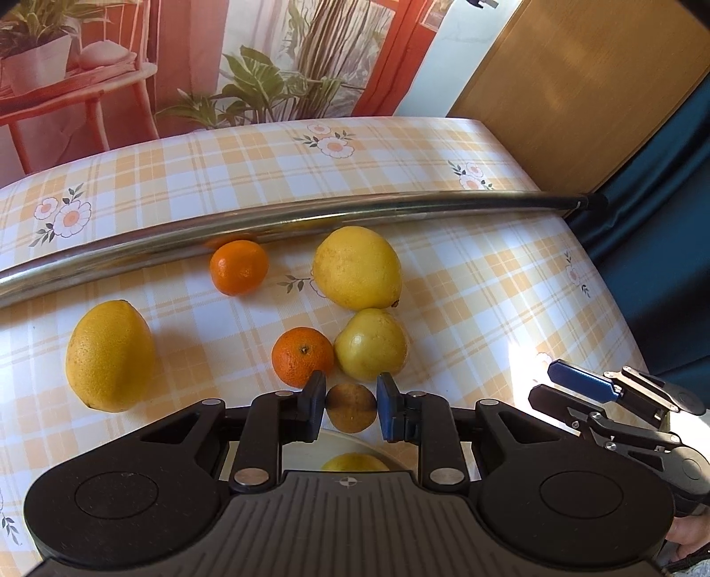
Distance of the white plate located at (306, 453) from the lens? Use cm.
roughly 17.0 cm
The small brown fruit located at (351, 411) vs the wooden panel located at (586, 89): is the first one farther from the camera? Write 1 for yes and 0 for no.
0
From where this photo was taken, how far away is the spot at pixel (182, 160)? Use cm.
roughly 26.0 cm
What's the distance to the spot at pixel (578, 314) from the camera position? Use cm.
roughly 33.3 cm
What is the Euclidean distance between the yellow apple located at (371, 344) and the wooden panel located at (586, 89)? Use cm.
roughly 54.6 cm
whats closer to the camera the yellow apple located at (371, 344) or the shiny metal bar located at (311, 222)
the yellow apple
